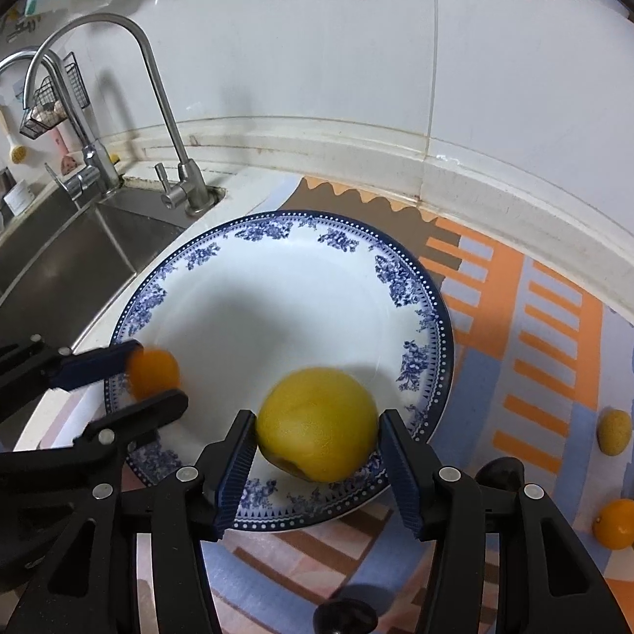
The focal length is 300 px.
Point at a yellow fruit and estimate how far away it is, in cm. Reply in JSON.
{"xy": [317, 423], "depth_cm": 9.9}
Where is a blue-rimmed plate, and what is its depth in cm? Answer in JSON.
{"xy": [263, 298], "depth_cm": 19.1}
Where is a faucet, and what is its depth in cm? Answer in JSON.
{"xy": [192, 190], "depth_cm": 27.2}
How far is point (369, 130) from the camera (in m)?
0.225
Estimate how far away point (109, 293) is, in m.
0.240
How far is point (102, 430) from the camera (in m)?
0.092
